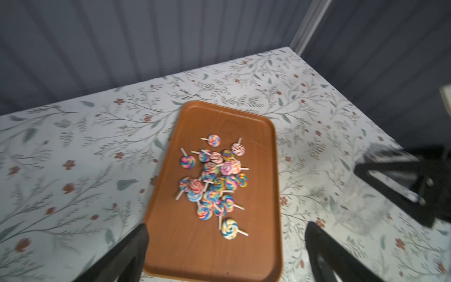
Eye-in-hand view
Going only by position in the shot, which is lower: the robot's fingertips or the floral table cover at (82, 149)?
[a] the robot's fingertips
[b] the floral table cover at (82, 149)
[a] the robot's fingertips
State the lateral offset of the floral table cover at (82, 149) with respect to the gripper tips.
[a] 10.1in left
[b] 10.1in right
[a] 10.1in left
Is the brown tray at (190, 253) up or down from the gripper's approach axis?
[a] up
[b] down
[b] down
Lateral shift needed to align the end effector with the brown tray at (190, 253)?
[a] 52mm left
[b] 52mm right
[a] 52mm left
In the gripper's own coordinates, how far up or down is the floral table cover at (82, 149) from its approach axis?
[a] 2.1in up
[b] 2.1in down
[b] 2.1in down
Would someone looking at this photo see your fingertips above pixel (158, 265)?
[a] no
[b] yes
[b] yes
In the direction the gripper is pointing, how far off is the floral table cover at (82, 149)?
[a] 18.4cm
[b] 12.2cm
[a] 18.4cm
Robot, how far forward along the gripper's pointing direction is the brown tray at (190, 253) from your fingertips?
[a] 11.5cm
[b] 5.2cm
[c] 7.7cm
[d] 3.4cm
[c] 7.7cm
